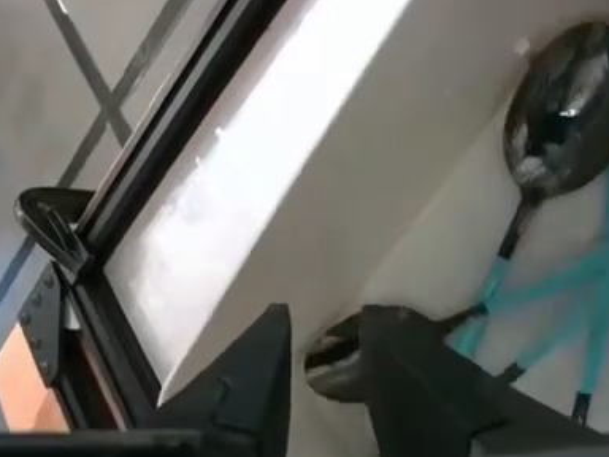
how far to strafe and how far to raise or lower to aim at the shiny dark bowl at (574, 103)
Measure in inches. 3.2 right; 1.6 up
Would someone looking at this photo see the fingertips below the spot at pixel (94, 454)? no
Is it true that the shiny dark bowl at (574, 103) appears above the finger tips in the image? yes
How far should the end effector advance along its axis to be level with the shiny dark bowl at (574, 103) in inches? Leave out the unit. 2.6
